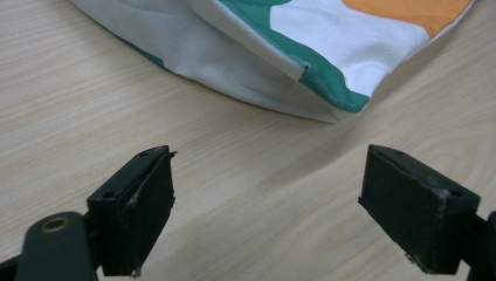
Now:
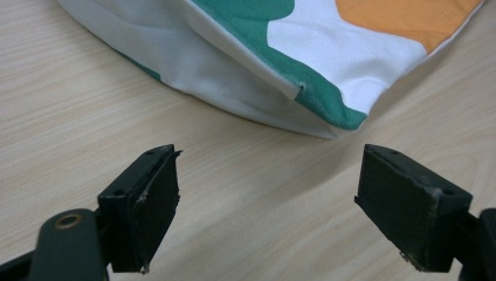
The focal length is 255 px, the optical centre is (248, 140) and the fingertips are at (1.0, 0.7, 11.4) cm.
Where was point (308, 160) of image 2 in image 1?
[311, 144]
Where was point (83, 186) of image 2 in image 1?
[90, 170]
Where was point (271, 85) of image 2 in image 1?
[275, 67]
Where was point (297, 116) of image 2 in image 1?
[301, 100]
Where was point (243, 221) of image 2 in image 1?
[248, 203]
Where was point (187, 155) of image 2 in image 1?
[191, 139]
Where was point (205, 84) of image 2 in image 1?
[208, 70]
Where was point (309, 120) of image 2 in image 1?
[312, 103]
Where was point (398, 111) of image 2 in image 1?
[400, 96]
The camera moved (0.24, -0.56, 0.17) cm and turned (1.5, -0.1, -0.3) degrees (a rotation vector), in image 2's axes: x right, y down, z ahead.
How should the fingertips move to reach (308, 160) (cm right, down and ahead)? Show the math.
Match in image 1: (311, 144)
Lens distortion: small
Without the rotation = (311, 144) rotated by (-1.5, 0.1, 0.3) degrees = (311, 151)
Disparity in y = 151 - 160 = -9 px, too small to triangulate
Depth by eye ≈ 15.5 cm
Right of the camera = (x - centre x) · depth / focal length = (308 - 248) · 15.5 / 255 = 3.6 cm
Down from the camera = (y - centre y) · depth / focal length = (160 - 140) · 15.5 / 255 = 1.2 cm
From the fingertips = (right, down, depth) - fingertips = (3.6, 1.2, 15.5) - (1.0, 0.7, 11.4) = (2.6, 0.5, 4.1) cm
Between the fingers? no
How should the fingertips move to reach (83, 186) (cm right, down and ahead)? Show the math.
Match in image 1: (90, 170)
Lens distortion: small, but the shift is too small to rely on once the turn is undone
Depth by eye ≈ 13.6 cm
Right of the camera = (x - centre x) · depth / focal length = (83 - 248) · 13.6 / 255 = -8.8 cm
Down from the camera = (y - centre y) · depth / focal length = (186 - 140) · 13.6 / 255 = 2.5 cm
From the fingertips = (right, down, depth) - fingertips = (-8.8, 2.5, 13.6) - (1.0, 0.7, 11.4) = (-9.8, 1.8, 2.2) cm
Between the fingers? no
